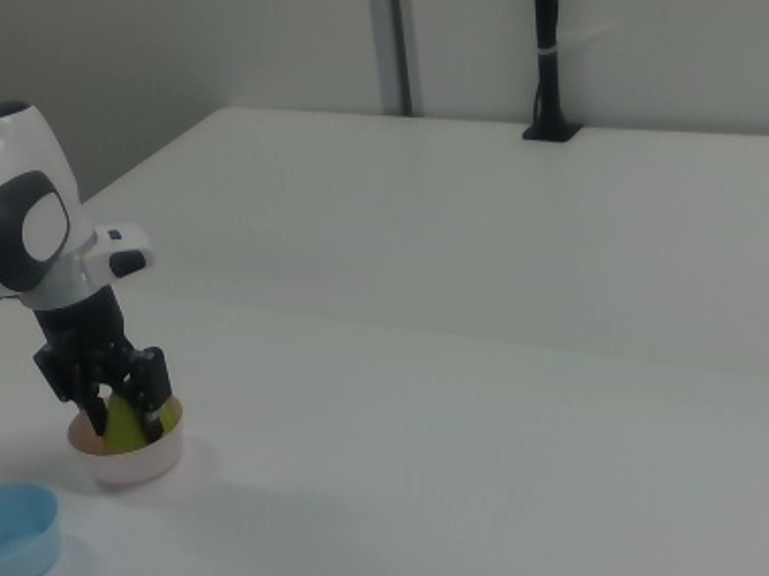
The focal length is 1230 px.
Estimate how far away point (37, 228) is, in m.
1.013
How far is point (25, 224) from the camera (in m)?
0.999
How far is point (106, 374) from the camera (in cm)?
118.0
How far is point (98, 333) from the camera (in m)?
1.150
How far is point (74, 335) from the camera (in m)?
1.142
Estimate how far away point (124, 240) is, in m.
1.131
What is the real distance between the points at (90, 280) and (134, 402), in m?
0.141
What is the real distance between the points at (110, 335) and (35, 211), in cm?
17.9
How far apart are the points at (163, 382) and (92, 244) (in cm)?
15.5
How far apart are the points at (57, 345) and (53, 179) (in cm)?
16.7
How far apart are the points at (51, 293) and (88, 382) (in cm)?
14.1
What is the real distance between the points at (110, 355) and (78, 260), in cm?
10.9
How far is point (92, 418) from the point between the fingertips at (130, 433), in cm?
4.1
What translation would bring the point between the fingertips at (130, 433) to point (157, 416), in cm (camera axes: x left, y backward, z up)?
-3.2, 3.1, 1.7
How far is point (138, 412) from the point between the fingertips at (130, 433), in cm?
5.3
